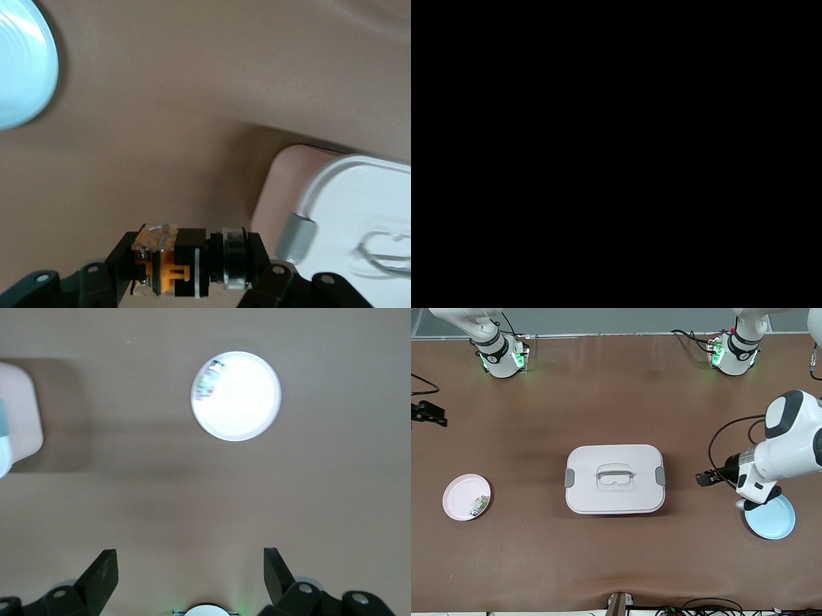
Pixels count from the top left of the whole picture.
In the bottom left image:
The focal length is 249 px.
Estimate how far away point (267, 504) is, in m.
0.602
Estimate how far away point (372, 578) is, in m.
0.649
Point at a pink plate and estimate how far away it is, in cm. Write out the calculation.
Location: (236, 396)
Edge pixels: (191, 396), (281, 396)
Apparent size = 281 - 191 = 90 px
Actual size ≈ 19.0 cm
Distance = focal length · actual size / apparent size = 249 · 19.0 / 90 = 52.6 cm
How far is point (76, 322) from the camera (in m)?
0.509
